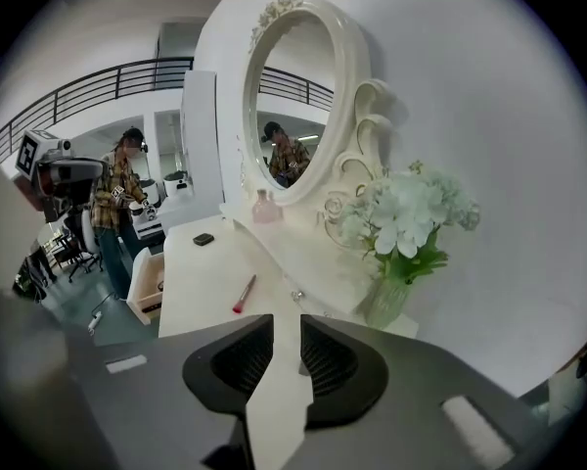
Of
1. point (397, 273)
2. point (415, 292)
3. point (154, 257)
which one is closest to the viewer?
point (397, 273)

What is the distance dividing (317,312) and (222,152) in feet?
4.081

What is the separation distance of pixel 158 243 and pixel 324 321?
3.018 meters

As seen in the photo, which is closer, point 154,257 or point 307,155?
point 307,155

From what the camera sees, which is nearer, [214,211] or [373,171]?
[373,171]

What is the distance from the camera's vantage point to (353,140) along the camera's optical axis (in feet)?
0.747

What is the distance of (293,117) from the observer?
36.2 cm

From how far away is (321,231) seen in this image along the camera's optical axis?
0.353 m

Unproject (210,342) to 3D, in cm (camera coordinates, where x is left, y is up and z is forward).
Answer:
(4.3, -5.7, 6.1)

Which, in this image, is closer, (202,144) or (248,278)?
(248,278)

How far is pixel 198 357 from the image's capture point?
0.047 metres

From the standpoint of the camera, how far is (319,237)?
0.361m

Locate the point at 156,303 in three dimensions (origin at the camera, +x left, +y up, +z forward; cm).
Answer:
(44.7, -22.0, 34.4)

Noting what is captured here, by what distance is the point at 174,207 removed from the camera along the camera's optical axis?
1.101 metres

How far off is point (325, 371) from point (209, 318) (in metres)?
0.283

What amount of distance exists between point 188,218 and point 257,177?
965mm

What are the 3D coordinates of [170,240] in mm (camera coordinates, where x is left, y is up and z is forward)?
(563, -21, 557)

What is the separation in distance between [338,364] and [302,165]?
1.361ft

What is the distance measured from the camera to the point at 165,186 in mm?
1862

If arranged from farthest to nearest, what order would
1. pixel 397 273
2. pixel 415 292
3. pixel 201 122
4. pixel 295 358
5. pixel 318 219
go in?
1. pixel 201 122
2. pixel 318 219
3. pixel 415 292
4. pixel 295 358
5. pixel 397 273

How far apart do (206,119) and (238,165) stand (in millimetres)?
687

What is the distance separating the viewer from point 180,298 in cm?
29.3

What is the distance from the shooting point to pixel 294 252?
0.332 m
